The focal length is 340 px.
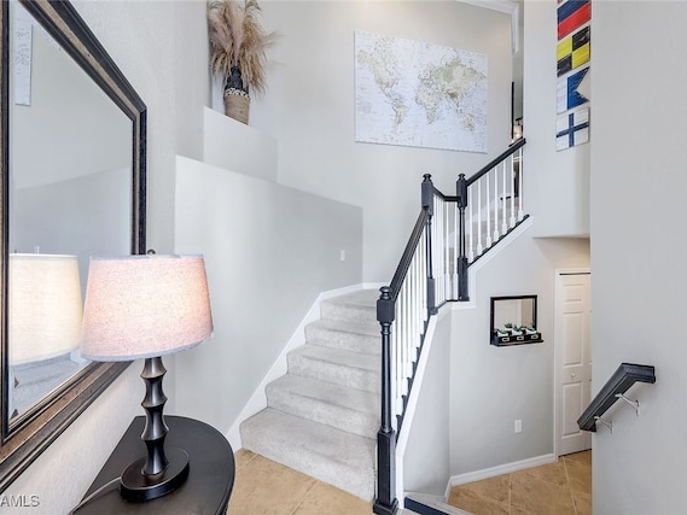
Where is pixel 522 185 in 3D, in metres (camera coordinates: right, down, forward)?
(1.78, -0.72, 3.41)

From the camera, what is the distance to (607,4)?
1.92 meters

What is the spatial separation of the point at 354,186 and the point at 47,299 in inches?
141

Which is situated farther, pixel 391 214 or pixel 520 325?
pixel 391 214

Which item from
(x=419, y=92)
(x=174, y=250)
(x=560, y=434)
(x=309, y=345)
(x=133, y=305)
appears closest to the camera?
(x=133, y=305)

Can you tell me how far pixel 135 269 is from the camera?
80 cm

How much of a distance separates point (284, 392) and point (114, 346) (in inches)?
75.7

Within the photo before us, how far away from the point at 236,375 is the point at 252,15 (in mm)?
3164

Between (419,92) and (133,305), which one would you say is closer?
(133,305)

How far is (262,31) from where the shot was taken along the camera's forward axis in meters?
3.31

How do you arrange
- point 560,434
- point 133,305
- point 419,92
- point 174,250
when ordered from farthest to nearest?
1. point 419,92
2. point 560,434
3. point 174,250
4. point 133,305

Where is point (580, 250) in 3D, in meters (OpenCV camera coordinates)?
(2.45, -0.07, 3.55)

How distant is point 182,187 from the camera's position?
6.40 feet

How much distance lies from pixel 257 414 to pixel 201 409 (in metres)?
0.54

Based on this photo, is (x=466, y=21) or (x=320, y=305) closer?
(x=320, y=305)

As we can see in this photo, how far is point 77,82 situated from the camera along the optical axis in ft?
2.97

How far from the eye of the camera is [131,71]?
1.32 m

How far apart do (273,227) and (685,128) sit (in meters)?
2.37

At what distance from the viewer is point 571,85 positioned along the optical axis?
115 inches

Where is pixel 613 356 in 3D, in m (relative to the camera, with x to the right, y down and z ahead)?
(1.47, 0.54, 1.87)

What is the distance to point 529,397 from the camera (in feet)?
11.4

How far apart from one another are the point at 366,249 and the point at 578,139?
91.0 inches

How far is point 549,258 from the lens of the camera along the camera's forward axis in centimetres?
346
